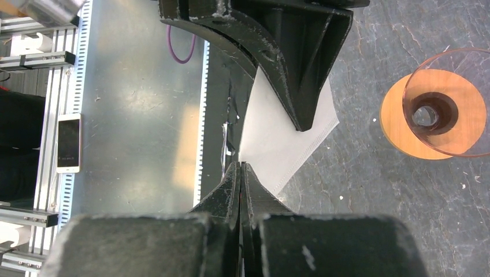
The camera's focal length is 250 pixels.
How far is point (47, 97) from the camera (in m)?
0.684
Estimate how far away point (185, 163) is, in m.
0.564
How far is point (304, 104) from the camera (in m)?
0.166
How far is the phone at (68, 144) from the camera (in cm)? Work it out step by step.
True span ≈ 15.1 cm
Edge pixels: (68, 172), (69, 114)
Apparent span = sqrt((69 - 68)^2 + (172 - 114)^2) = 58 px
Distance = focal length * true span / apparent span = 250 * 15.1 / 58 = 65.1 cm
